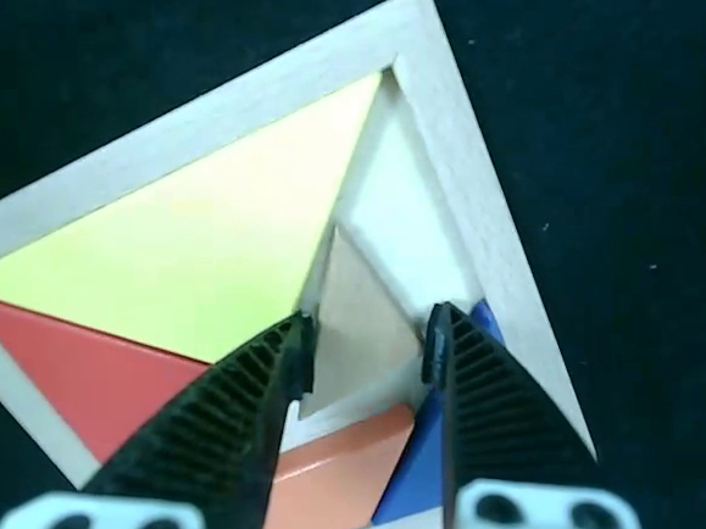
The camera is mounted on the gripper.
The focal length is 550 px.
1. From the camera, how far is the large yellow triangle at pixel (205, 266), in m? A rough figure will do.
Approx. 0.12 metres.
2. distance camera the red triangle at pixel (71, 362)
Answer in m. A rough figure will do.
Approx. 0.13 metres.
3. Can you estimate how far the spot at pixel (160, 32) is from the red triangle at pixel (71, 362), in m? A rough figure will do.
Approx. 0.08 metres.
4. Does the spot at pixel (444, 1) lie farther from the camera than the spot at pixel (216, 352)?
No.
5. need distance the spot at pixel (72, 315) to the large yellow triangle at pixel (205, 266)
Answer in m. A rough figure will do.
Approx. 0.03 metres.
